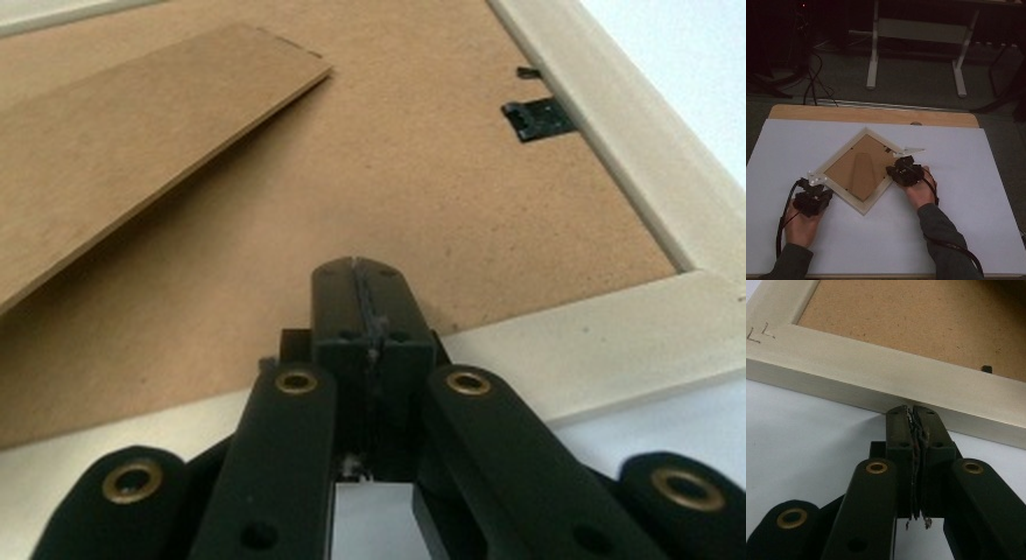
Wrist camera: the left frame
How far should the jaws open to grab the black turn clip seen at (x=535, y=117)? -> About 1.9 cm.
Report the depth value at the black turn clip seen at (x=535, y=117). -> About 16.7 cm.
